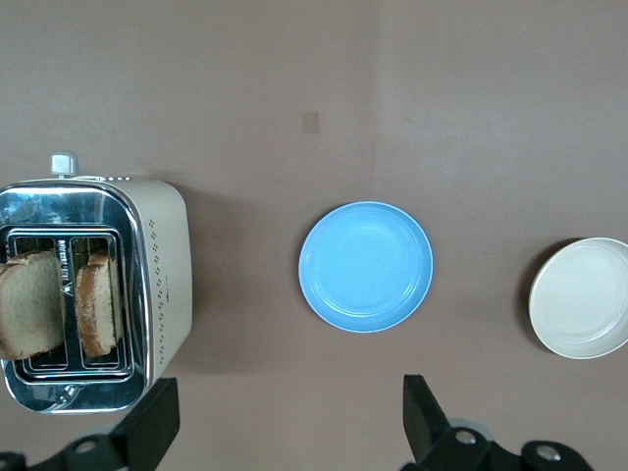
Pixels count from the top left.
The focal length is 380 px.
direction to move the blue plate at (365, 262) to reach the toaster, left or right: left
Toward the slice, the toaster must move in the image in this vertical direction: down.
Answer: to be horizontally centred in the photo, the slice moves right.
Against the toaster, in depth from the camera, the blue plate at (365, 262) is farther.
